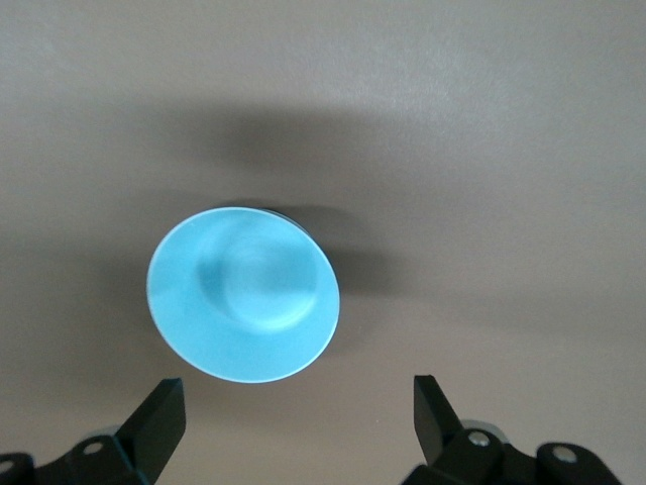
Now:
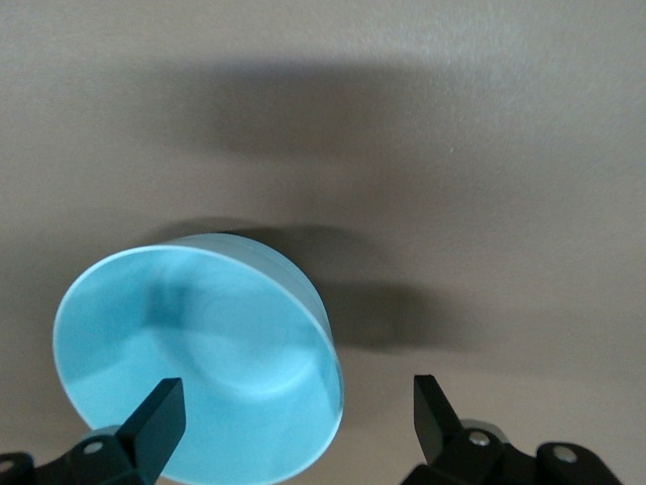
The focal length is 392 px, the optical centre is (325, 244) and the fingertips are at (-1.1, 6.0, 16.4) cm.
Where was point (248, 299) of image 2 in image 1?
[271, 256]
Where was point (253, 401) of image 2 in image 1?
[268, 332]
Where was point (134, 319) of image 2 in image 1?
[189, 269]
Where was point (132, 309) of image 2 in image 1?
[189, 262]
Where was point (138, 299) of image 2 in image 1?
[194, 254]
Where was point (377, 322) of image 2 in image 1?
[359, 276]
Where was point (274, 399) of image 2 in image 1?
[281, 331]
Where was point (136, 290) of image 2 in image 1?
[193, 248]
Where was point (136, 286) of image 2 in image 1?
[193, 246]
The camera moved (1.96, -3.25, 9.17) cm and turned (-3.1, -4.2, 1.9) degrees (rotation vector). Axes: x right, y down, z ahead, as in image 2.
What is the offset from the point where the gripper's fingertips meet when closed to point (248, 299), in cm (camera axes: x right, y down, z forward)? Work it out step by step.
Same point in image 1: (271, 256)
Lens distortion: small
Without the rotation = (271, 256) rotated by (3.1, 4.2, -1.9) degrees = (300, 236)
Parallax in y = 236 − 299 = -63 px
Pixels from centre = 236 − 244 = -8 px
Depth = (focal length × move down − pixels from centre × move ahead) ÷ parallax = (392 × (-3.25) − (-8) × 9.17) ÷ (-63) = (-1274 − (-73.36)) ÷ (-63) = -1200.64 ÷ (-63) = 19.1 cm
Right of the camera = (x − centre x) × depth ÷ focal length = (248 − 325) × 19.1 ÷ 392 = -3.8 cm
Down from the camera = (y − centre y) × depth ÷ focal length = (299 − 244) × 19.1 ÷ 392 = 2.7 cm
Offset = (right, down, depth) − fingertips = (-3.8, 2.7, 19.1) − (-1.1, 6.0, 16.4) = (-2.7, -3.3, 2.7) cm
Between the fingers? no
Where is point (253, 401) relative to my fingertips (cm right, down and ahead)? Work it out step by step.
Same point in image 1: (268, 332)
Lens distortion: small
Without the rotation = (268, 332) rotated by (3.1, 4.2, -1.9) degrees = (300, 311)
Parallax in y = 311 − 401 = -90 px
Pixels from centre = 311 − 244 = 67 px
Depth = (focal length × move down − pixels from centre × move ahead) ÷ parallax = (392 × (-3.25) − 67 × 9.17) ÷ (-90) = (-1274 − 614.39) ÷ (-90) = -1888.39 ÷ (-90) = 21.0 cm
Right of the camera = (x − centre x) × depth ÷ focal length = (253 − 325) × 21.0 ÷ 392 = -3.9 cm
Down from the camera = (y − centre y) × depth ÷ focal length = (401 − 244) × 21.0 ÷ 392 = 8.4 cm
Offset = (right, down, depth) − fingertips = (-3.9, 8.4, 21.0) − (-1.1, 6.0, 16.4) = (-2.8, 2.4, 4.6) cm
Between the fingers? no
